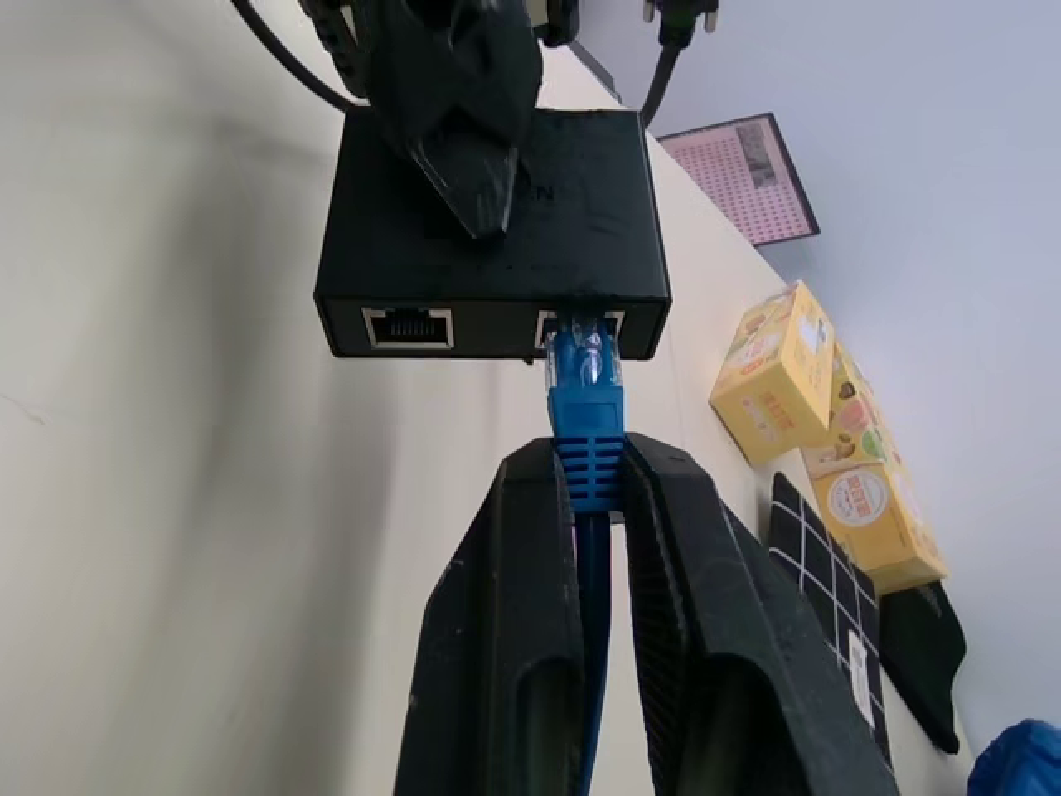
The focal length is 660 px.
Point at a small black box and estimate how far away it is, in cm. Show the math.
Position in the image: (406, 289)
Endpoints: (326, 232), (659, 235)
Size in the image = √((659 − 326)² + (235 − 232)²) = 333 px
True size ≈ 6.1 cm
Depth = focal length × true size ÷ size in the image = 660 × 6.1 ÷ 333 = 12.1 cm
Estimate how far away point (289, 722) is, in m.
0.166
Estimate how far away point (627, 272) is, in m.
0.118
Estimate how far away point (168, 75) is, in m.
0.242
